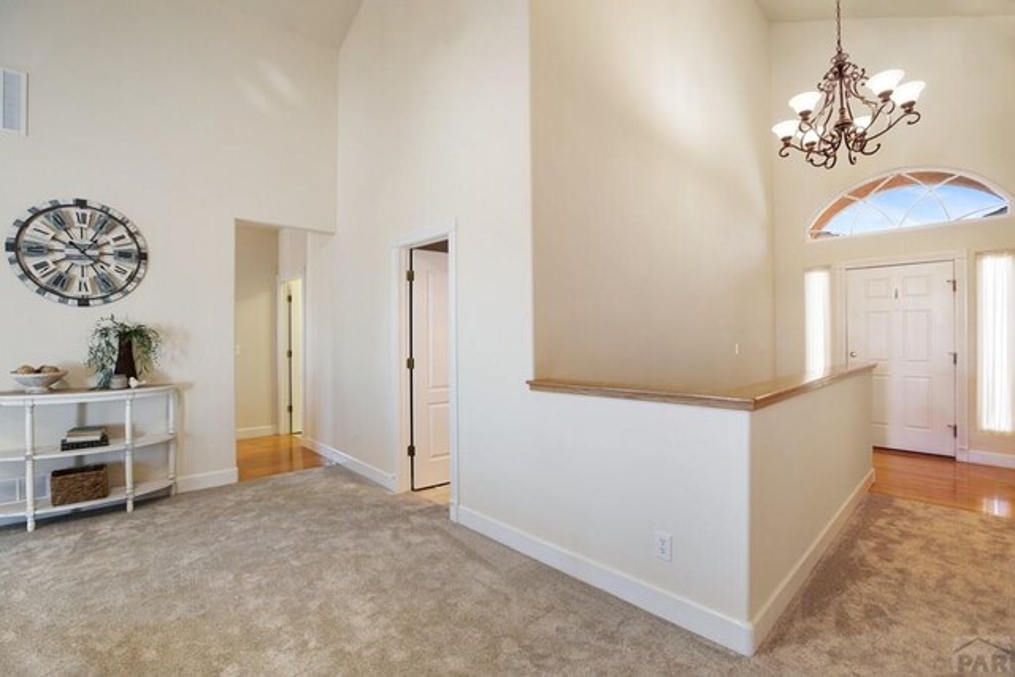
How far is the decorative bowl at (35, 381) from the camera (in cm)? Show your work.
Edges: (11, 375), (66, 373)
Physical span ≈ 36.8 cm
Span in pixels = sqrt((66 - 11)^2 + (375 - 373)^2) = 55 px
Focal length ≈ 490 px
Distance from the camera = focal length * physical span / span in pixels = 490 * 36.8 / 55 = 327.9 cm
